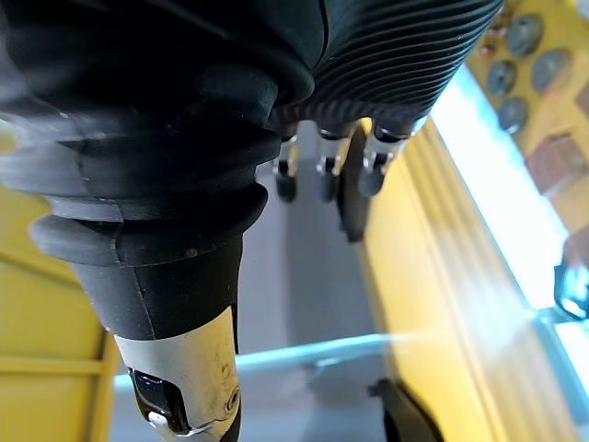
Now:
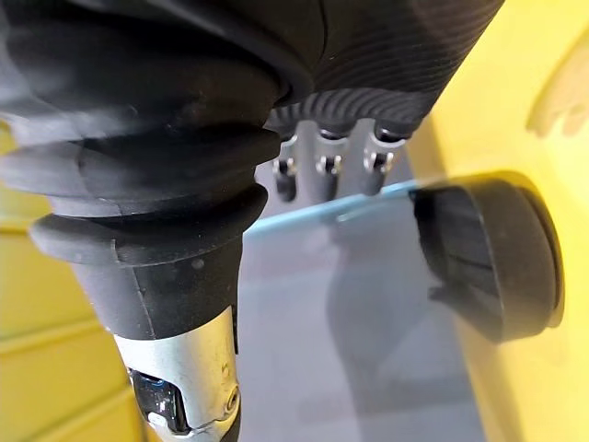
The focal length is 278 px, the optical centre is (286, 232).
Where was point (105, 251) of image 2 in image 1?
on the gripper
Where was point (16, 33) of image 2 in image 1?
on the gripper
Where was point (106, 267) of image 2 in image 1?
on the gripper
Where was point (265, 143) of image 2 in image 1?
on the gripper
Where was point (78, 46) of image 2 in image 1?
on the gripper
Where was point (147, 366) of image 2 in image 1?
on the gripper
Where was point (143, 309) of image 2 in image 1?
on the gripper
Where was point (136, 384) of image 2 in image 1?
on the gripper
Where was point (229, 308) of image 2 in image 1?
on the gripper
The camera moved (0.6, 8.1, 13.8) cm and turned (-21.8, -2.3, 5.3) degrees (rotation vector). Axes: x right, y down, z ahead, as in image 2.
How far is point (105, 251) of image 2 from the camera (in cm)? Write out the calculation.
In image 1: it moves with the camera, so can't triangulate
Estimated depth ≈ 6.1 cm
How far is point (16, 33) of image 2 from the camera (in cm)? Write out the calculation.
In image 1: it moves with the camera, so can't triangulate
Estimated depth ≈ 3.8 cm
